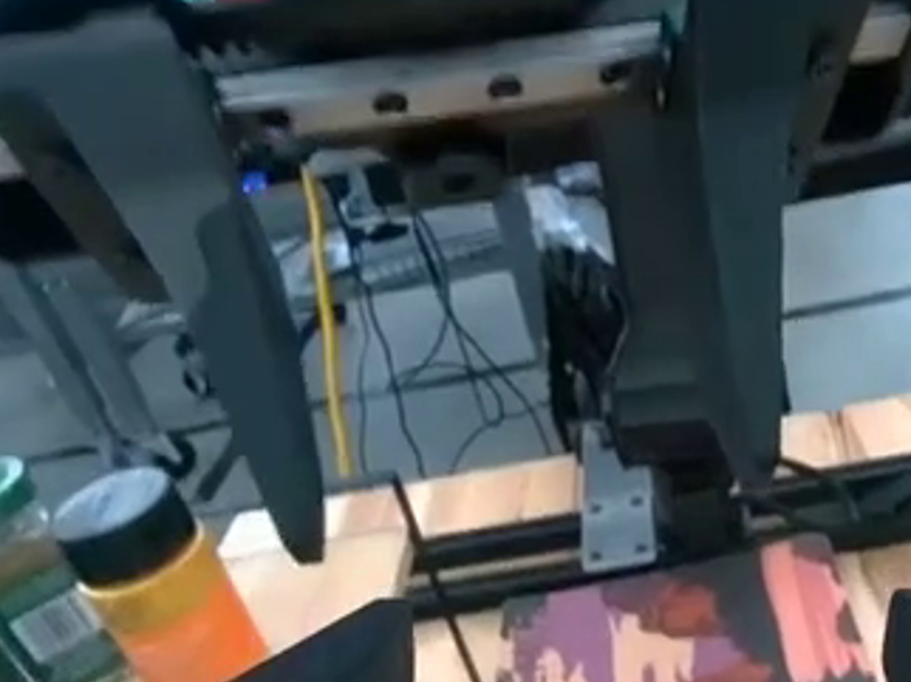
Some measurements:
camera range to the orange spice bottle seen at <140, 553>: 31.4 cm
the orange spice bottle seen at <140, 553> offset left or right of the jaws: Left: 16.2 cm
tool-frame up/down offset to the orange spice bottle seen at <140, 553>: Down: 7.6 cm
